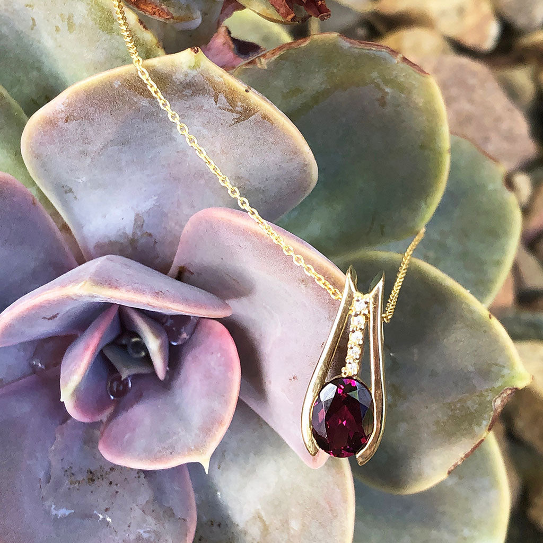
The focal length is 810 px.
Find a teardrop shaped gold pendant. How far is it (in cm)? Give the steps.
Position in the image: (348, 380)
Edges: (339, 455), (353, 269)
Size in pixels = √((353 - 339)² + (455 - 269)²) = 187 px
Actual size ≈ 2.2 cm
Depth = focal length · actual size / size in pixels = 810 · 2.2 / 187 = 9.5 cm
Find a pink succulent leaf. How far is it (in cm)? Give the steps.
Position in the image: (156, 160)
Edges: (27, 167), (306, 143)
Size in pixels = √((306 - 27)² + (167 - 143)²) = 280 px
Actual size ≈ 3.1 cm
Depth = focal length · actual size / size in pixels = 810 · 3.1 / 280 = 9.0 cm
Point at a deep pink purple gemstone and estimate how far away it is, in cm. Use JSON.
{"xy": [342, 417], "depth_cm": 9.5}
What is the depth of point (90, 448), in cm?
9.5
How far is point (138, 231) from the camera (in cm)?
9.5
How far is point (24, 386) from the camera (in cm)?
9.3
